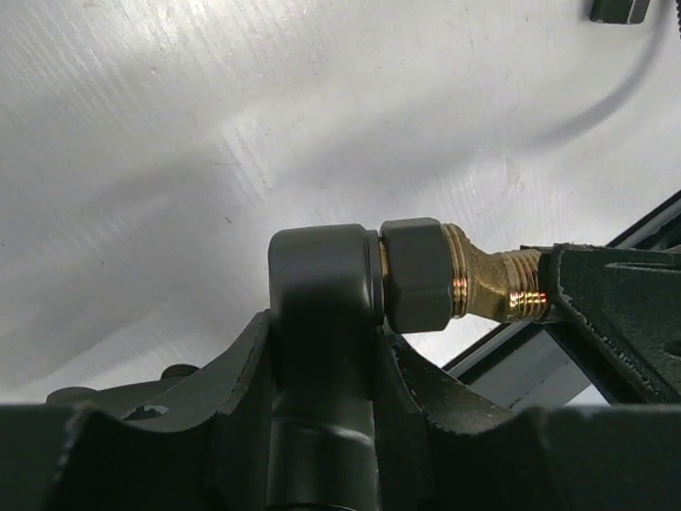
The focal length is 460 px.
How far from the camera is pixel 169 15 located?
157mm

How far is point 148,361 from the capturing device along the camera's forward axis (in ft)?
0.704

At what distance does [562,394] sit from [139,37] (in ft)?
1.438

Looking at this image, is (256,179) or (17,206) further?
(256,179)

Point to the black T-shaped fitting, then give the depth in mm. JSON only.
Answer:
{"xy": [318, 286], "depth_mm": 117}

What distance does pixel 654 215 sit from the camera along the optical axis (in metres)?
0.367

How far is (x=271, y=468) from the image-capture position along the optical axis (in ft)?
0.380

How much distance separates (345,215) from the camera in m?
0.229

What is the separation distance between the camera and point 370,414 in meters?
0.128

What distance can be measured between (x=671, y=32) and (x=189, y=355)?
1.074 feet

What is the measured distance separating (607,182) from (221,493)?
33.0 centimetres

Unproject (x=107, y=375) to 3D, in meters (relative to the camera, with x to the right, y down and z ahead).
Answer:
(-0.108, 0.055, 0.208)

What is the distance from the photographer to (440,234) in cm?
12.0

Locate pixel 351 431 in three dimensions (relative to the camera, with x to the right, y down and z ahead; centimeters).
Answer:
(0.3, 4.8, 12.5)

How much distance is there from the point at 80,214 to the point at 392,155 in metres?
0.139

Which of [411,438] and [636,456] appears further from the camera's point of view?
[411,438]

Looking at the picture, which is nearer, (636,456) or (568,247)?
(636,456)

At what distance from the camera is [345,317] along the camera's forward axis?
4.65 inches
